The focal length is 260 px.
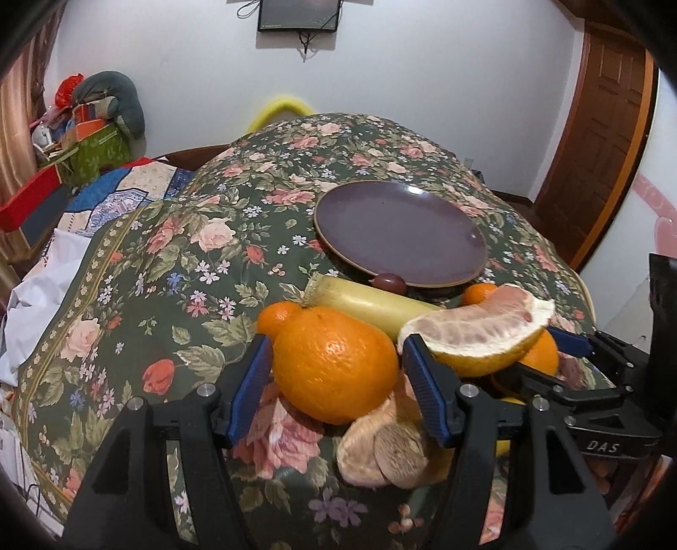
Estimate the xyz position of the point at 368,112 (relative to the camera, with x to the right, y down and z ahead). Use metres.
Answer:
(0.169, -0.936, 1.303)

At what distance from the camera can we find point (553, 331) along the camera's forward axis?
0.163 meters

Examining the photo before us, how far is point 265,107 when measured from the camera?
118.5 cm

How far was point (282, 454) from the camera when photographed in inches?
4.30

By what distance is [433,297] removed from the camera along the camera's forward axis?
22.1 centimetres

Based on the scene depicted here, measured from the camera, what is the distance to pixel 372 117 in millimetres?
639

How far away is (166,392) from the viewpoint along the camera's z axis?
0.119m

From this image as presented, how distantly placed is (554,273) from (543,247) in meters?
0.071

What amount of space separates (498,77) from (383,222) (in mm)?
1801

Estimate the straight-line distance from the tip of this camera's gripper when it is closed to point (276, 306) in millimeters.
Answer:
51

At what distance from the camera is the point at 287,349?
0.112 meters

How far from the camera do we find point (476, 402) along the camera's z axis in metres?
0.065

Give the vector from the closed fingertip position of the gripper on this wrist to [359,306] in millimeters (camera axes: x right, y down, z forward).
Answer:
(14, -13, 40)

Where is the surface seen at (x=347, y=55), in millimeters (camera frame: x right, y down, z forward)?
(42, -1168, 1032)

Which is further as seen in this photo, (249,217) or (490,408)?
(249,217)

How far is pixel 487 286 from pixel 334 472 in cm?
17.6

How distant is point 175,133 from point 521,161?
251.8 cm

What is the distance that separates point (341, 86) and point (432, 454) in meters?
1.548

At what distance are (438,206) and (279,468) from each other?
0.331 metres

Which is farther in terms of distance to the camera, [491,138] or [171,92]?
[491,138]

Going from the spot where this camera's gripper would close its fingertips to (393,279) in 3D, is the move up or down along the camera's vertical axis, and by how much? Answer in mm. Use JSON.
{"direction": "up", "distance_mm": 30}

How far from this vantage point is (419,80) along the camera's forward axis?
116.4 cm

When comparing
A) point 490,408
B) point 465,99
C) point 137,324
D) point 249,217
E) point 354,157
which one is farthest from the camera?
point 465,99

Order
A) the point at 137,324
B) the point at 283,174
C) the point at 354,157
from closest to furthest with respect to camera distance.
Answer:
1. the point at 137,324
2. the point at 283,174
3. the point at 354,157

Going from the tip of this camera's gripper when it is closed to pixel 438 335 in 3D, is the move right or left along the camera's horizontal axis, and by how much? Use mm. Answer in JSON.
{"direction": "right", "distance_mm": 53}

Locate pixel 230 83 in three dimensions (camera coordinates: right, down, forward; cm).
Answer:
(-58.2, -102.0, 103.1)
